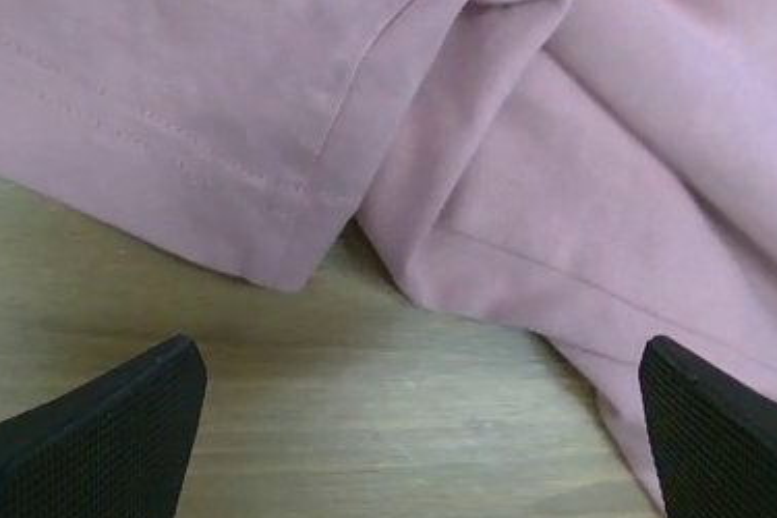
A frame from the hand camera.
[request] Before grasping the cloth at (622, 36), should you move the gripper right? (yes/no)
[reply] Yes
[request] How far ahead of your fingertips is the cloth, counting only the way the gripper faces?
[reply] 9.6 cm
